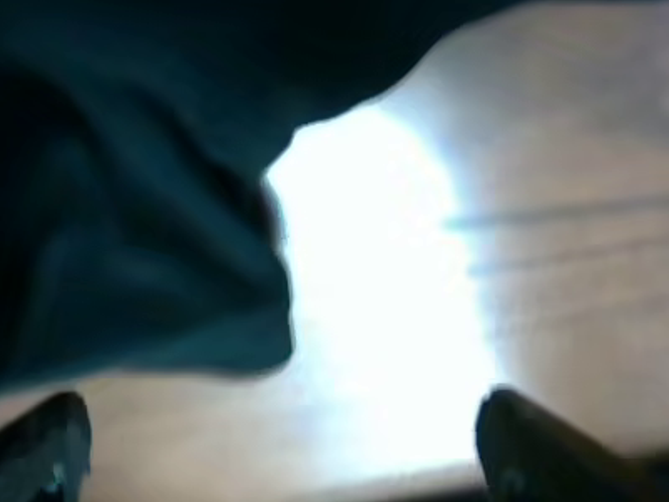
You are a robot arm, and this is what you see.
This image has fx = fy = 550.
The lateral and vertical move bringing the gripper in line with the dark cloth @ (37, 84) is 5.0cm to the left and 4.9cm up.
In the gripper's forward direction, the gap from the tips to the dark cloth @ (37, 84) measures 4.2cm.
